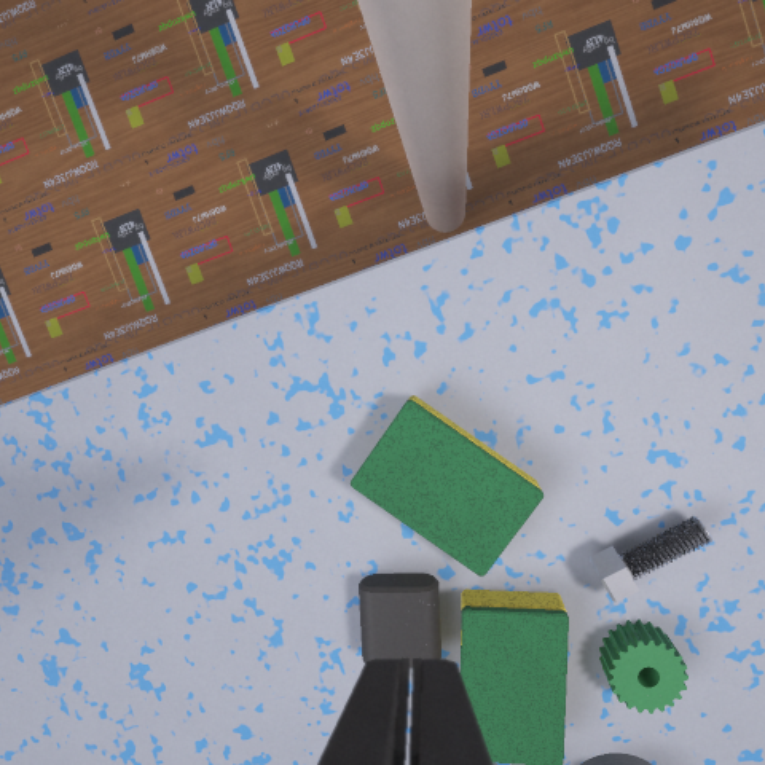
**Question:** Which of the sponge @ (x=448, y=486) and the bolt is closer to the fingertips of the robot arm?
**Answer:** The sponge.

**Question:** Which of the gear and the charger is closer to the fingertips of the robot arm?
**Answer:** The charger.

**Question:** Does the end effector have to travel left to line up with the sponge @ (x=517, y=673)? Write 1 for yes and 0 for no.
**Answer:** 0

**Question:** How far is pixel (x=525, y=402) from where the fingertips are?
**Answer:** 19.2 centimetres.

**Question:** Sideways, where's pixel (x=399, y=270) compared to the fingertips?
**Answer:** Left by 1.4 centimetres.

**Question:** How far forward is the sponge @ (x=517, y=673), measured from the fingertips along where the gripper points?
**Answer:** 13.1 centimetres.

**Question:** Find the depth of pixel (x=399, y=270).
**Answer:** 28.6 centimetres.

